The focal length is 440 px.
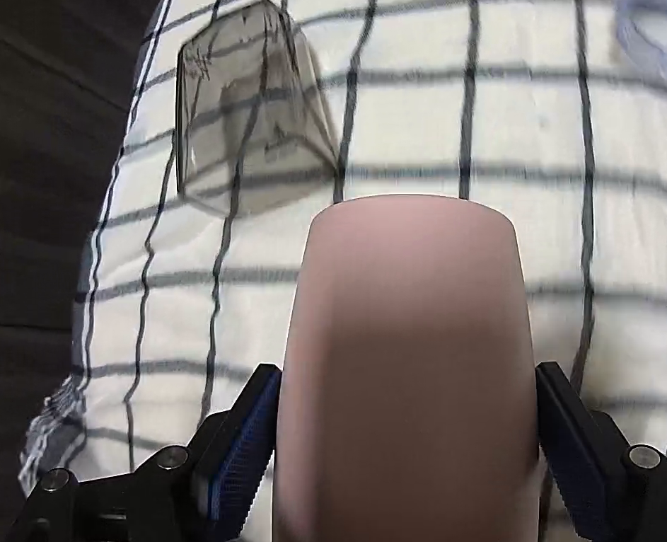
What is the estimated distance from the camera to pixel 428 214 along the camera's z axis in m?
0.097

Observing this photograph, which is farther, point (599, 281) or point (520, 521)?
point (599, 281)

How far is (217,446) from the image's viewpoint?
3.24 inches

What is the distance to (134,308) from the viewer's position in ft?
0.838

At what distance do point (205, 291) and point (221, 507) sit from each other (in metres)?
0.172

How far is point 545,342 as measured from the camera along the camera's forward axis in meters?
0.162

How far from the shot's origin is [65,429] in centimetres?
27.4

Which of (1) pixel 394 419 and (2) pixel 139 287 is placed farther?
(2) pixel 139 287

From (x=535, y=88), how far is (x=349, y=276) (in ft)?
0.489

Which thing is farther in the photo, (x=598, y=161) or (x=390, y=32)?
(x=390, y=32)

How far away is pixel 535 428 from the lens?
0.296 ft

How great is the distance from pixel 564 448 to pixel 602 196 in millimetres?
127

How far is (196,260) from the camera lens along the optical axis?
0.238 m

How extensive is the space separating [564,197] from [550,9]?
10.7cm

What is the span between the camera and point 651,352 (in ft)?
0.466

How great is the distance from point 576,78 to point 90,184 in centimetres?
74.2

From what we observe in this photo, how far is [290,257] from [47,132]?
0.608 metres

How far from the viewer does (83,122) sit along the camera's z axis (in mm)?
635

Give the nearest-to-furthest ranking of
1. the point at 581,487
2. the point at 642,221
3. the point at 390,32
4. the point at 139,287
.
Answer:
1. the point at 581,487
2. the point at 642,221
3. the point at 390,32
4. the point at 139,287

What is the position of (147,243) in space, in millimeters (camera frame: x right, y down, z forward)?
(-118, -16, 257)

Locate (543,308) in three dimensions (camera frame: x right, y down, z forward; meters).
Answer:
(0.086, 0.016, 0.164)

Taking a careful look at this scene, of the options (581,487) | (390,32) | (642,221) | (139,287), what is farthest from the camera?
(139,287)

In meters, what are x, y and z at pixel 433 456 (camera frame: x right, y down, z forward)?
(0.018, 0.037, 0.079)
